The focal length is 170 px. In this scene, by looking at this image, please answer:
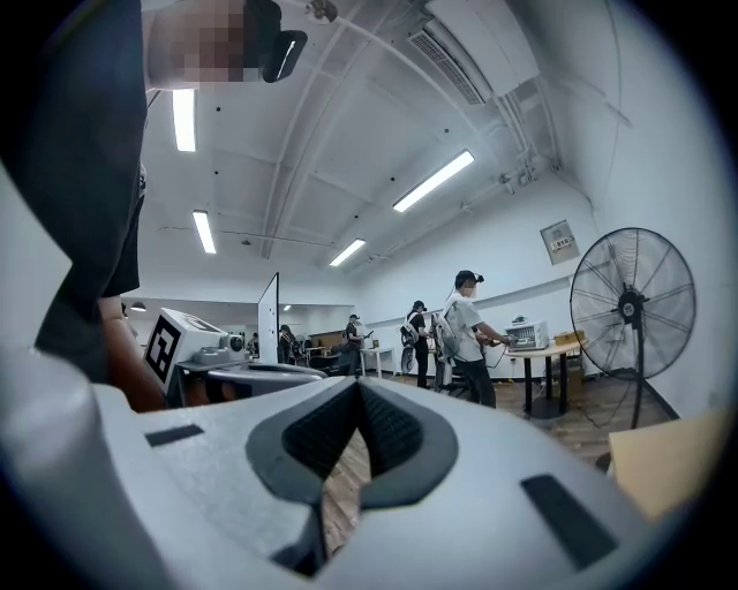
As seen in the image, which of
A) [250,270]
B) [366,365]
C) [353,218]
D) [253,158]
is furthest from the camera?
[366,365]

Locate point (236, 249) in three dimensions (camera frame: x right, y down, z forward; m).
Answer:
(-3.177, -1.214, 4.011)

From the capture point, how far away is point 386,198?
2878mm

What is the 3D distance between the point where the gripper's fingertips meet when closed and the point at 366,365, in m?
5.736

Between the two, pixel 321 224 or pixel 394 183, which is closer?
pixel 394 183

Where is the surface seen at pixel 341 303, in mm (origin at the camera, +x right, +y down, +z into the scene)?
(-473, 263, 5365)

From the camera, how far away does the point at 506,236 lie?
233.1 cm

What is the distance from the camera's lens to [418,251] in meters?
3.867

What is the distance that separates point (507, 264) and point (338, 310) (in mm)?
5022

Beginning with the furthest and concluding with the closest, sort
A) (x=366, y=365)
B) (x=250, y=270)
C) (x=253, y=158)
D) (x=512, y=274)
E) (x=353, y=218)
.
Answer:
1. (x=366, y=365)
2. (x=250, y=270)
3. (x=353, y=218)
4. (x=512, y=274)
5. (x=253, y=158)

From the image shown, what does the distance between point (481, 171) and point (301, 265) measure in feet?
15.407

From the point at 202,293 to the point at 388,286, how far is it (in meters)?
4.773

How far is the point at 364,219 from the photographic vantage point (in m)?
3.404

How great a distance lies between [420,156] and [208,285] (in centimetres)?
514.3

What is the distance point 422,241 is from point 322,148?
2.817 m

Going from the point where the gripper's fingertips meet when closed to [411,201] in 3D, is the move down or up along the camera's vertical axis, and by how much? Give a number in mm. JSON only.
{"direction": "up", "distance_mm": 1341}

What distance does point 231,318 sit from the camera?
4.387 metres

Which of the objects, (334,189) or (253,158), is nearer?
(253,158)

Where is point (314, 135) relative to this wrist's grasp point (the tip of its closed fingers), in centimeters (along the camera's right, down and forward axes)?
(-53.5, -208.5, 161.0)

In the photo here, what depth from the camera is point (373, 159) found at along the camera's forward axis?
217.2 centimetres

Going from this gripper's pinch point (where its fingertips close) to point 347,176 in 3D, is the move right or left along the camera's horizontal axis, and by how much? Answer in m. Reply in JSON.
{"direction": "left", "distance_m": 0.142}

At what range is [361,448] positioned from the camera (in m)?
1.473

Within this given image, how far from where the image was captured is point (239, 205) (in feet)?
9.121

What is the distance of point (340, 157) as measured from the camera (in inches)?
83.08

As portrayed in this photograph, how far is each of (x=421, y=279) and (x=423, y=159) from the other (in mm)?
2412

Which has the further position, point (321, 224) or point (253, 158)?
point (321, 224)

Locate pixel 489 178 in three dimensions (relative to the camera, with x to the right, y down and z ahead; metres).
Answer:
(2.168, -1.923, 2.126)
